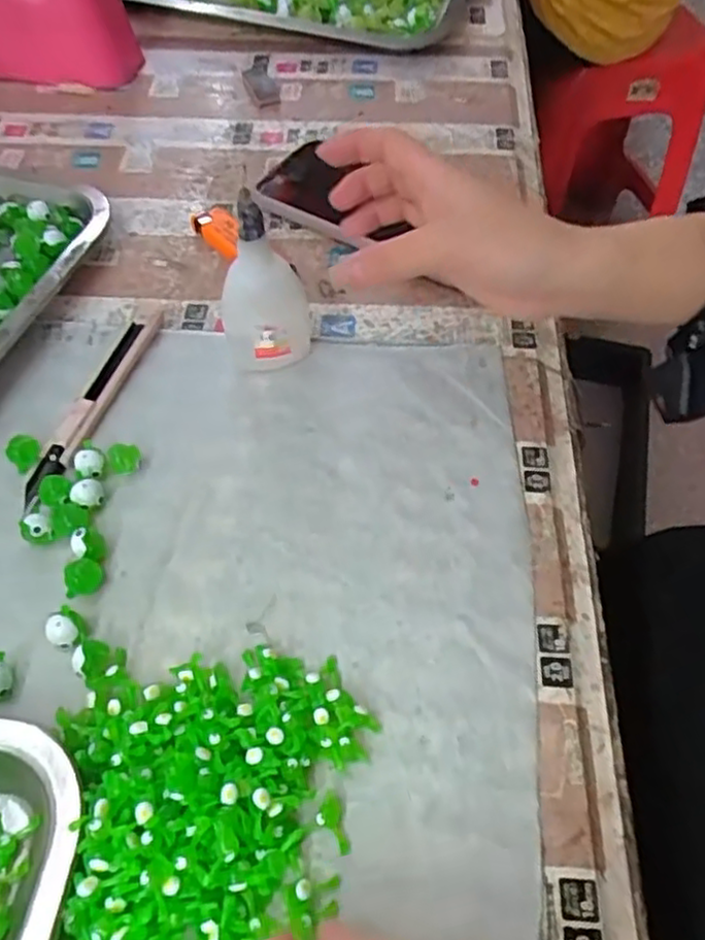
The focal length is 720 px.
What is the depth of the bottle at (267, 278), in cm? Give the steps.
Edge pixels: (242, 187), (277, 369)
Real size parallel to the image plane ≈ 9.4 cm
Size in pixels = √((277 - 242)² + (369 - 187)²) = 185 px
Distance from the camera = focal length · real size / size in pixels = 720 · 9.4 / 185 = 36.6 cm
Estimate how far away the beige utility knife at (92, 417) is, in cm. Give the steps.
Edge pixels: (161, 311), (24, 512)
Real size parallel to the image plane ≈ 12.8 cm
Size in pixels = √((161 - 24)² + (512 - 311)²) = 243 px
Distance from the camera = focal length · real size / size in pixels = 720 · 12.8 / 243 = 37.9 cm
